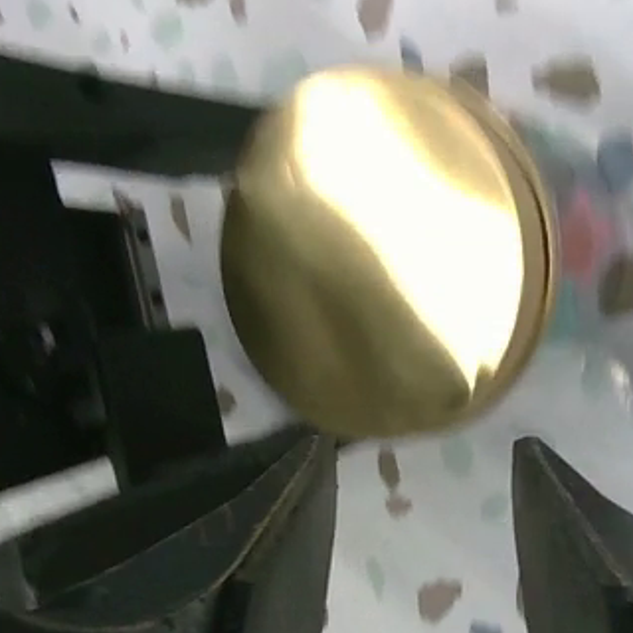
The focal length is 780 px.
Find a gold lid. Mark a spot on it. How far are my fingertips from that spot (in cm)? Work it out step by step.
Where the fingertips would meet: pixel (421, 454), depth ≈ 14.9 cm
Gold lid: pixel (388, 264), depth ≈ 16.6 cm
Forward = object depth - fingertip depth = 16.6 - 14.9 = 1.7 cm
Right of the fingertips ≈ -0.7 cm
Down from the fingertips ≈ -3.8 cm
Distance = √(forward² + right² + down²) = √(1.7² + (-0.7)² + (-3.8)²) = 4.2 cm
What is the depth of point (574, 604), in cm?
8.9
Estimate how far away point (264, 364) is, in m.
0.189
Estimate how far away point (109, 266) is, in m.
0.233
